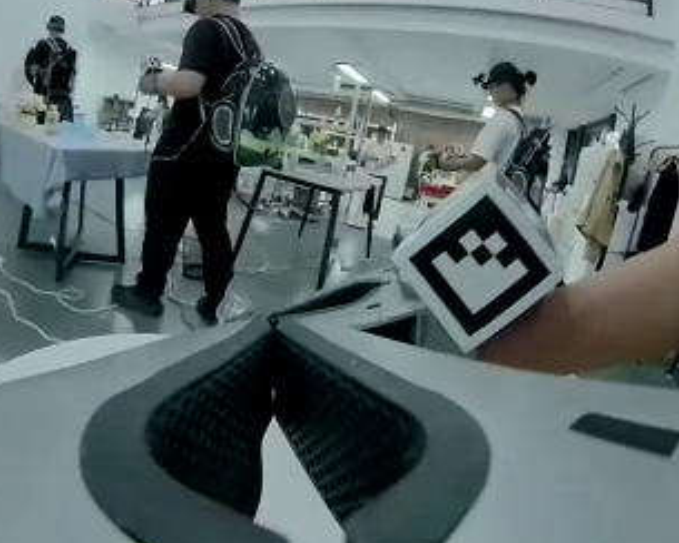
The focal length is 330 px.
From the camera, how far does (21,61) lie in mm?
2263

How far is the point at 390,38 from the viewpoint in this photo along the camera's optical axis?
3778 mm

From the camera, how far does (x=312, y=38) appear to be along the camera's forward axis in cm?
424.8

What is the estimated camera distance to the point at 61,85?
2412mm

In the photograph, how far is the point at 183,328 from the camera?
5.446 ft

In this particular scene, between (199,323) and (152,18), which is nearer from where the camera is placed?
(199,323)

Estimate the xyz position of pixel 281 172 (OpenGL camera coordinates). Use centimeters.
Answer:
(-36.3, 62.3, -207.9)

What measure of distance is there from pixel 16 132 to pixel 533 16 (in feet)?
15.602

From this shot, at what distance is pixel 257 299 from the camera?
2.239 metres

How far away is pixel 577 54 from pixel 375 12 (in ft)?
8.161

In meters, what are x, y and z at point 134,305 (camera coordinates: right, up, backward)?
(-1.035, -0.236, -1.611)

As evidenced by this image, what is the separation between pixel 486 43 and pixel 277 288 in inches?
144.39

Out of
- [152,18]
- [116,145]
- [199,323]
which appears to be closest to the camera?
[116,145]

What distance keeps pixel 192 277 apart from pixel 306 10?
3.886 m

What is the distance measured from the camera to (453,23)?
3.204 m

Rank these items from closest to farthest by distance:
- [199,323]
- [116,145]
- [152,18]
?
[116,145] → [199,323] → [152,18]

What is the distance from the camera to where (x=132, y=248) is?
2166 mm

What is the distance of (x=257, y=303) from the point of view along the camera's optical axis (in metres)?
2.184

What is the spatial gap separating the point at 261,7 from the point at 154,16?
2.580 meters

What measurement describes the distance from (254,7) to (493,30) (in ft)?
10.993

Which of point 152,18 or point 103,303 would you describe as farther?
point 152,18

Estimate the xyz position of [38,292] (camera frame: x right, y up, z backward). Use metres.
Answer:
(-1.493, -0.227, -1.376)
